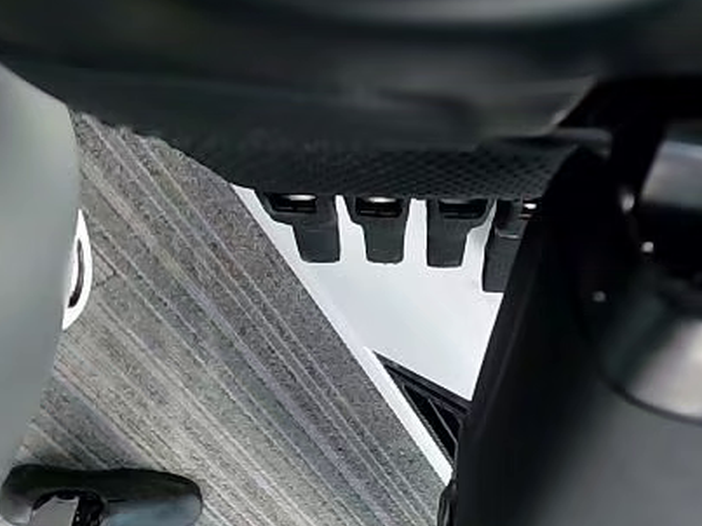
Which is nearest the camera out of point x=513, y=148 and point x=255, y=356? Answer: point x=513, y=148
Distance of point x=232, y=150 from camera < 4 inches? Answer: yes
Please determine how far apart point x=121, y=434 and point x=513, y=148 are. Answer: 24 inches
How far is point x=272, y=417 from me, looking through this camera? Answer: 25 inches
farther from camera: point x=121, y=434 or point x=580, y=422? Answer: point x=121, y=434
